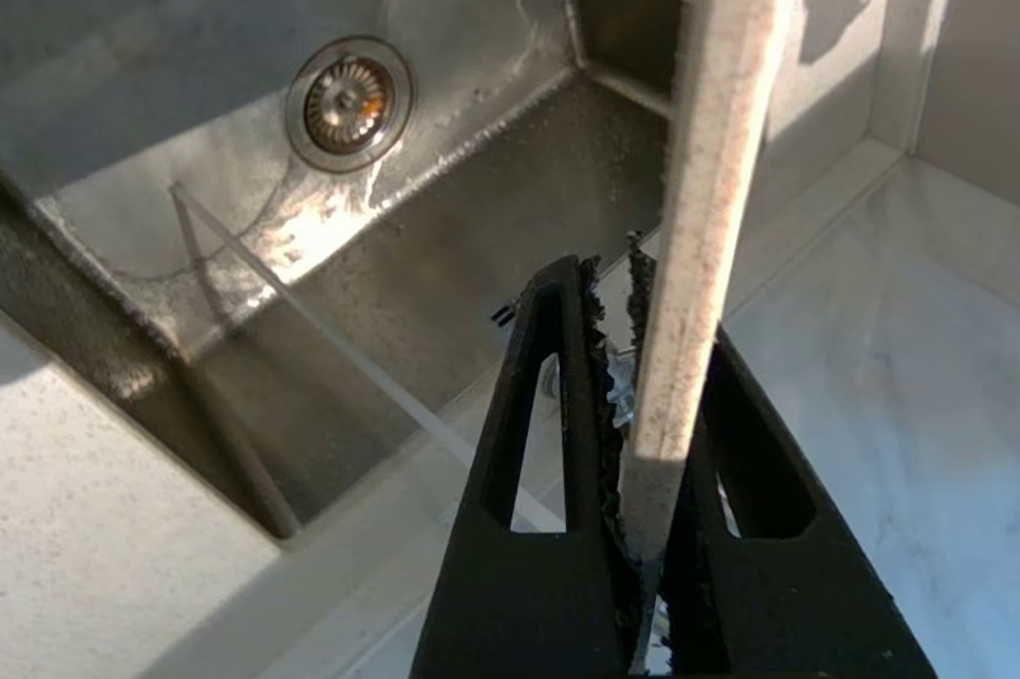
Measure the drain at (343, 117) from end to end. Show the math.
Real span: about 11.1 cm
Opposite edges: (326, 169), (370, 38)
Span in pixels = sqrt((370 - 326)^2 + (169 - 38)^2) = 138 px
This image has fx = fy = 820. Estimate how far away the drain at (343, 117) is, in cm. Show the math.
Distance = focal length * real span / span in pixels = 820 * 11.1 / 138 = 66.0 cm
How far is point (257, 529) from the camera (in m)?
0.53
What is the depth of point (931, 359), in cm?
68.1
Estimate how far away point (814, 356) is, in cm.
70.1
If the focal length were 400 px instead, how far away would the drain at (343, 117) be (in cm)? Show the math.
Distance = focal length * real span / span in pixels = 400 * 11.1 / 138 = 32.2 cm
